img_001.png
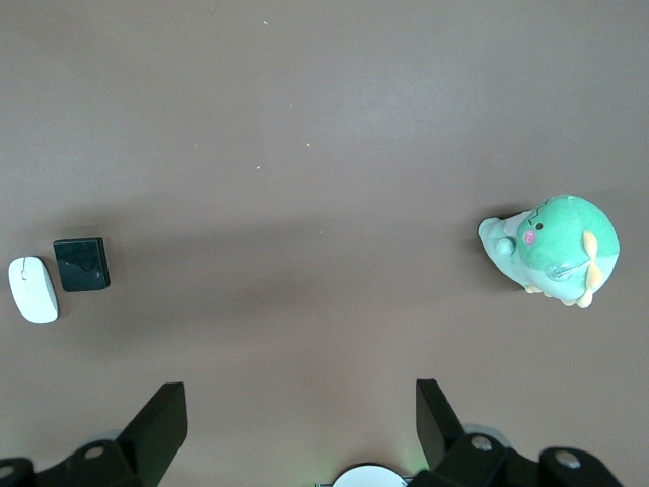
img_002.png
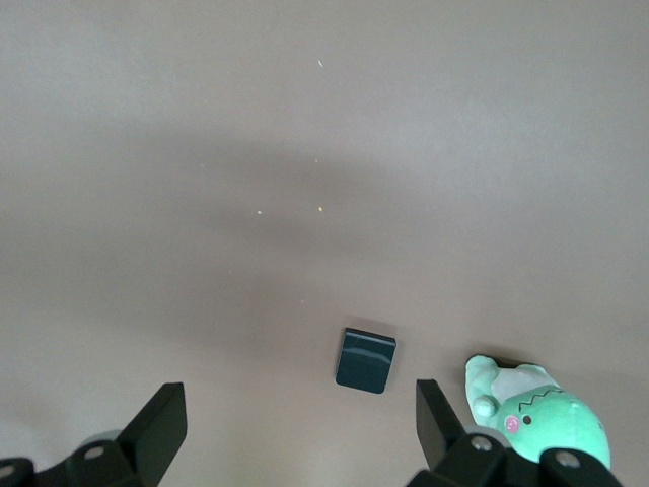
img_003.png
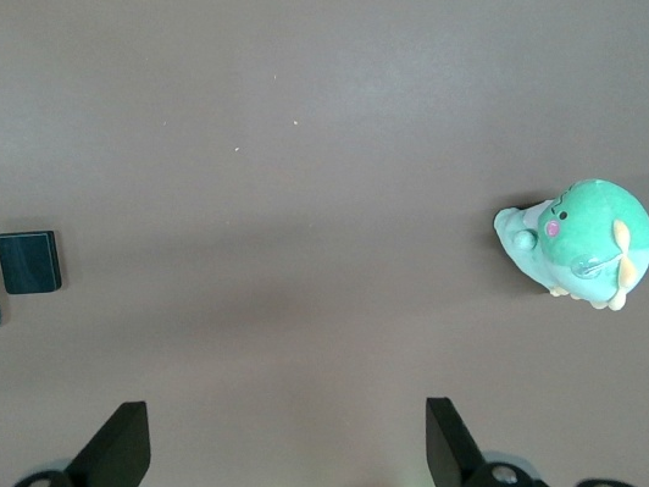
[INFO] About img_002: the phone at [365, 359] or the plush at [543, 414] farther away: The phone
